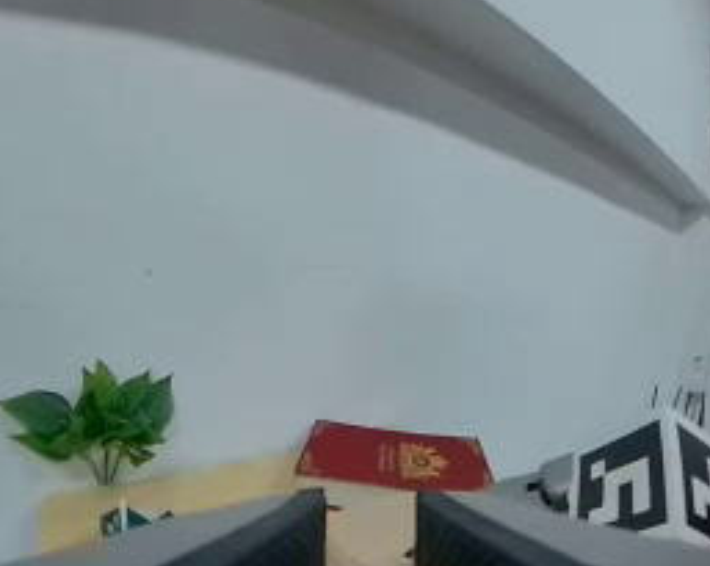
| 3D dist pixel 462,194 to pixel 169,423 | 666 mm |
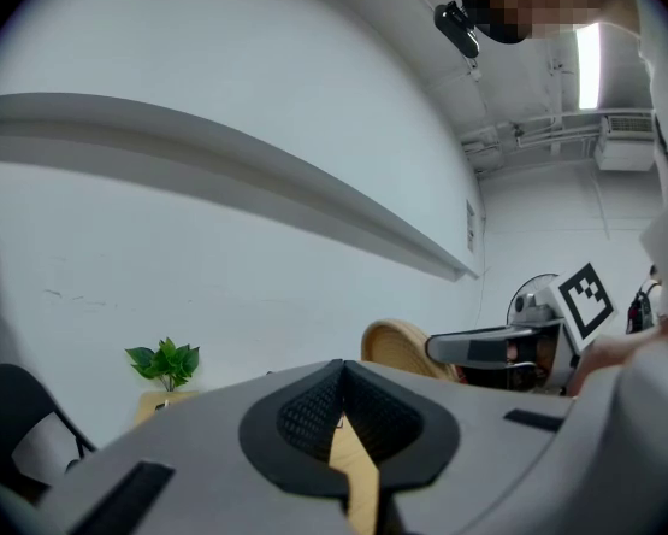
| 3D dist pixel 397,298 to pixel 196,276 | 1031 mm |
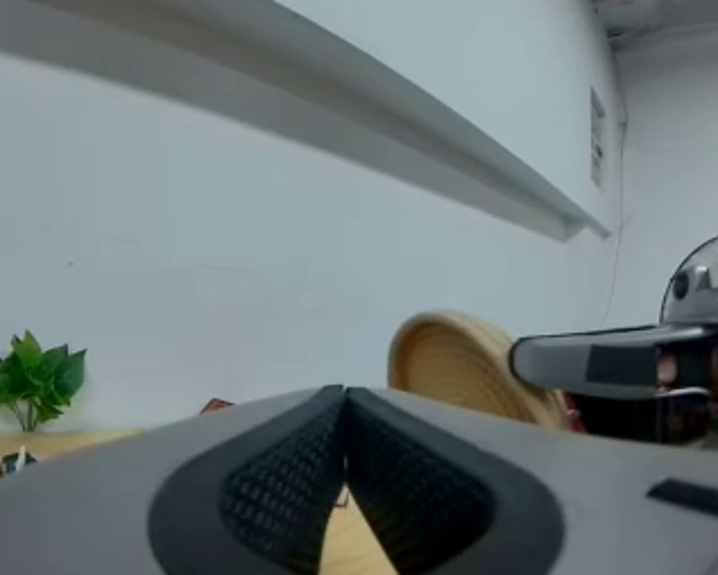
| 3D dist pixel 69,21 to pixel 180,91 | 226 mm |
